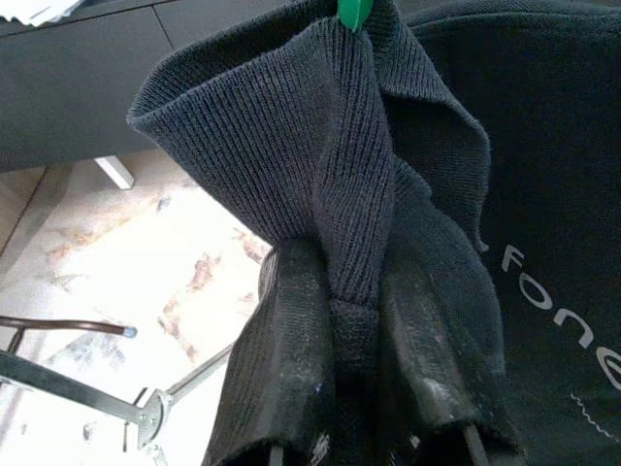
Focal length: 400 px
**Point (43, 296) from point (441, 161), distance?
A: 176.1 cm B: 119.1 cm**
B

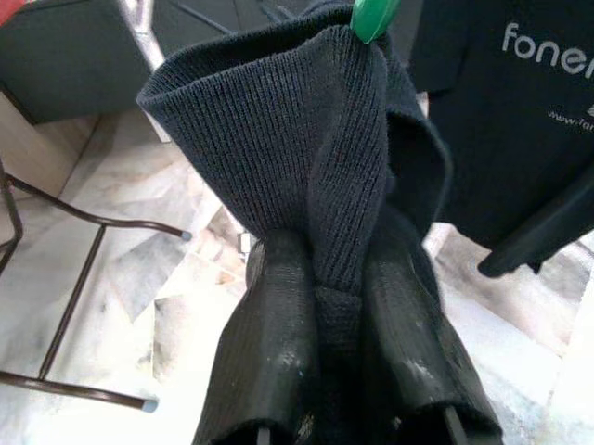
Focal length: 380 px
**Point (480, 61) from point (460, 312), distance?
A: 25.3 cm B: 5.4 cm C: 11.7 cm D: 54.7 cm**
D

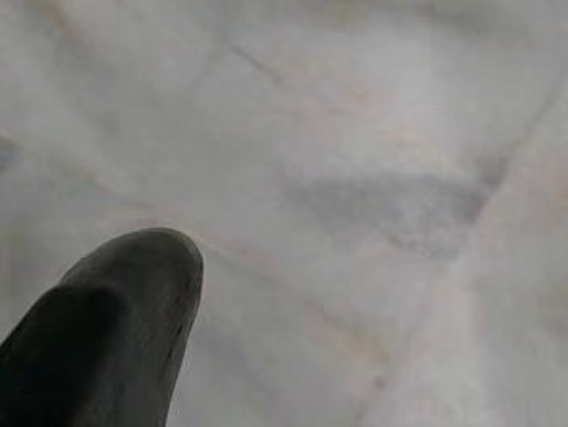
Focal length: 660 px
**The floor located at (453, 90) from point (524, 243), distance?
A: 16.9 cm B: 8.2 cm C: 4.0 cm D: 1.9 cm**
A

